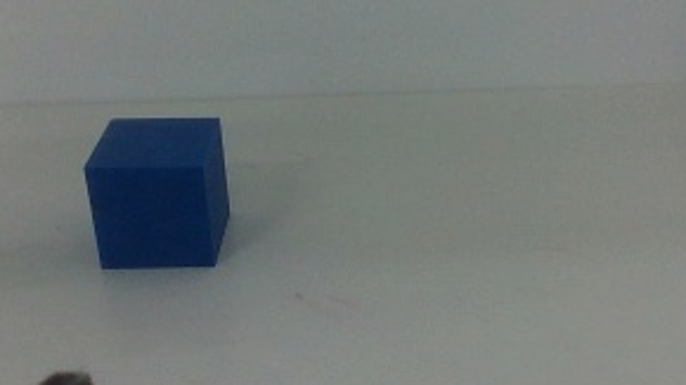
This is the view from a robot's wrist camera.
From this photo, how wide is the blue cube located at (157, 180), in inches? 2.3 inches
